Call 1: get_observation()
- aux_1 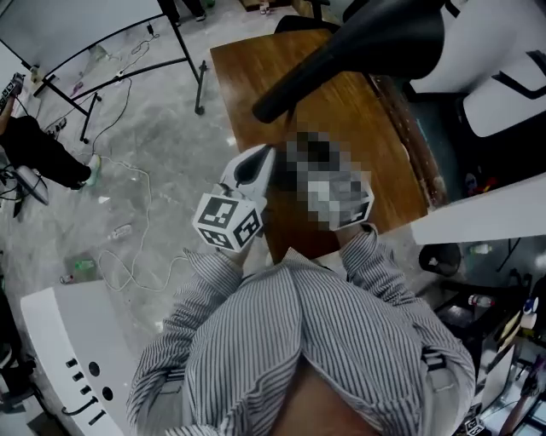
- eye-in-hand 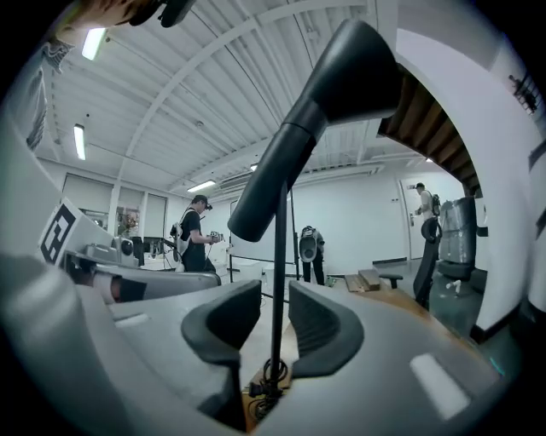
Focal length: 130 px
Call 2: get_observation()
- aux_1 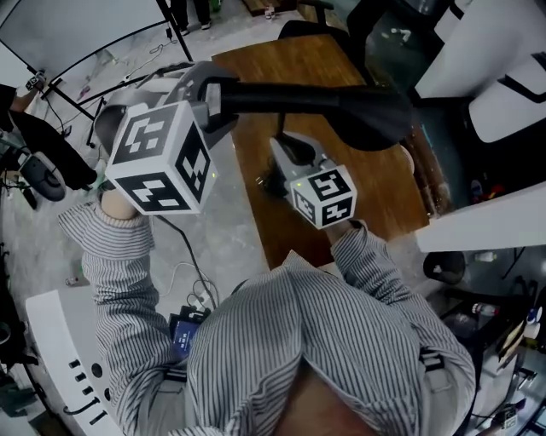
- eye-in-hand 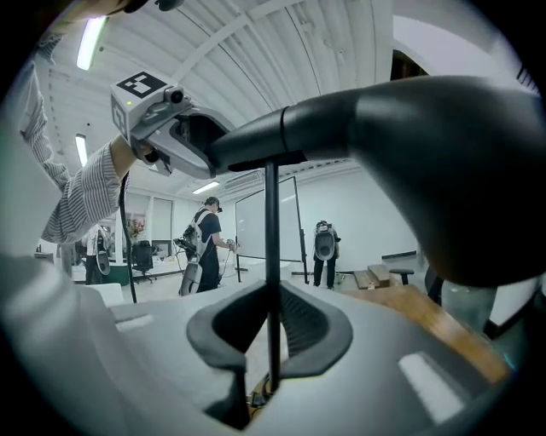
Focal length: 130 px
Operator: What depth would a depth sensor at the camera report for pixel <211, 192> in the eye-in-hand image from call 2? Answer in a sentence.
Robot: Pixel <211, 192> in the eye-in-hand image from call 2 is at a depth of 437 cm.
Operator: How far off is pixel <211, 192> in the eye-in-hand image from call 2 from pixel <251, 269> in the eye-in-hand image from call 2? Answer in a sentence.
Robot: distance from pixel <251, 269> in the eye-in-hand image from call 2 to pixel <211, 192> in the eye-in-hand image from call 2 is roughly 303 cm
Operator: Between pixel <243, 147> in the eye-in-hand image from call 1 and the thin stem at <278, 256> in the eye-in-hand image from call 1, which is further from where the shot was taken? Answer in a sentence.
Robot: Out of the thin stem at <278, 256> in the eye-in-hand image from call 1 and pixel <243, 147> in the eye-in-hand image from call 1, the one further from the camera is pixel <243, 147> in the eye-in-hand image from call 1.
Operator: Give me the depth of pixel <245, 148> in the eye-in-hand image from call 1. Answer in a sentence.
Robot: The depth of pixel <245, 148> in the eye-in-hand image from call 1 is 242 cm.
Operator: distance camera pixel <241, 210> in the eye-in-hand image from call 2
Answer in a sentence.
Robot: From where the picture was taken, pixel <241, 210> in the eye-in-hand image from call 2 is about 200 cm away.
